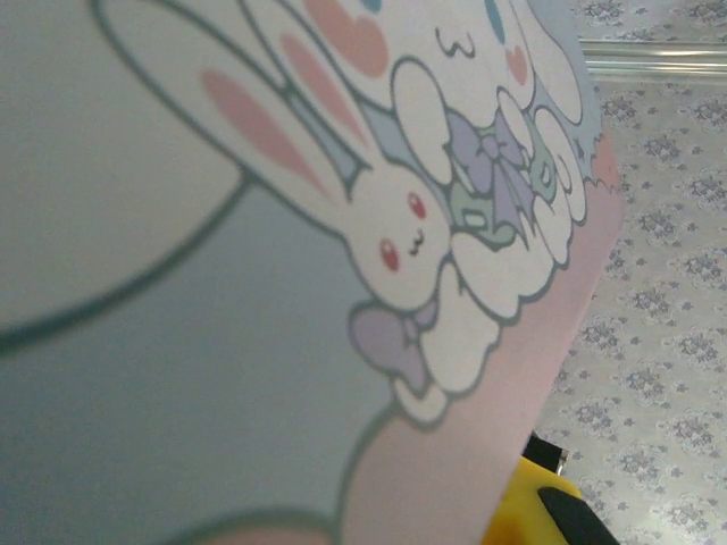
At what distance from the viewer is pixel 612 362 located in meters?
0.64

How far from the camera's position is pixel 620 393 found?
2.079 ft

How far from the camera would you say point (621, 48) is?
0.65m

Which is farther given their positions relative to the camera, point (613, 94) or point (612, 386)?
point (613, 94)

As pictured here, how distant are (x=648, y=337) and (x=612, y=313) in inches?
2.26

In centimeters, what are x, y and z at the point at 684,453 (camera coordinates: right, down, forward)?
(43.8, 25.0, 61.1)

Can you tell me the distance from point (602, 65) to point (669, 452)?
569 millimetres

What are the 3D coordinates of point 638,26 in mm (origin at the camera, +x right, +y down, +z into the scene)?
(375, -343, 612)

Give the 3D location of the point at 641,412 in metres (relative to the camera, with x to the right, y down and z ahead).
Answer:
(0.387, 0.198, 0.626)

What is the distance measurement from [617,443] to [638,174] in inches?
15.60

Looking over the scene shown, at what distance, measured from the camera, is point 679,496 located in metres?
0.61

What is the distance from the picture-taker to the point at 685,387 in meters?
0.62

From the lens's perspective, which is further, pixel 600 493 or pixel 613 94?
pixel 613 94

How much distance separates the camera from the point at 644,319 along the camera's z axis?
0.64 metres

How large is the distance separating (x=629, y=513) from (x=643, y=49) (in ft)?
2.18

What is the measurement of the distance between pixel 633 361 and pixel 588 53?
1.515 ft

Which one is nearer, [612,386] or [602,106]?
[612,386]

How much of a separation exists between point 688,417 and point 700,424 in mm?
16

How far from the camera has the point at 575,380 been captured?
64.6cm

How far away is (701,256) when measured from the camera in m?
0.64

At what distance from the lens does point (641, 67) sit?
65.2 cm
